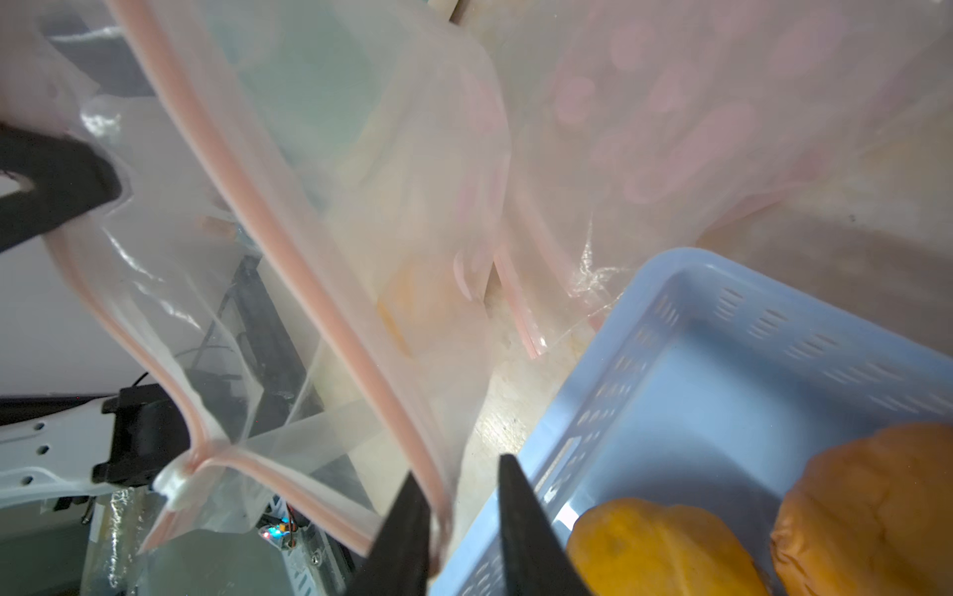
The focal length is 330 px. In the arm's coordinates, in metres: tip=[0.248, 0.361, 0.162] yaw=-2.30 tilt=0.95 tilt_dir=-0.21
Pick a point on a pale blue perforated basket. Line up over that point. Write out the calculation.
Pale blue perforated basket: pixel (726, 377)
Where the gripper would land: (554, 453)
Gap right in the picture ≈ 0.070 m
Gap up in the picture ≈ 0.033 m
Picture right, in the arm's axes = (cos(yaw), sin(yaw)) = (cos(-2.30), sin(-2.30)) = (-0.666, -0.746)
Picture up, in the arm's axes = (-sin(yaw), cos(yaw)) = (0.746, -0.666)
Move = gap right · picture right + gap up · picture up = 0.070 · (-0.666, -0.746) + 0.033 · (0.746, -0.666) = (-0.022, -0.074) m
New position = tip + move = (0.248, 0.361) + (-0.022, -0.074) = (0.226, 0.287) m
Length of the move = √((-0.022)² + (-0.074)²) = 0.077 m
Lined up already (within 0.02 m)? 0.077 ≥ 0.02, so no
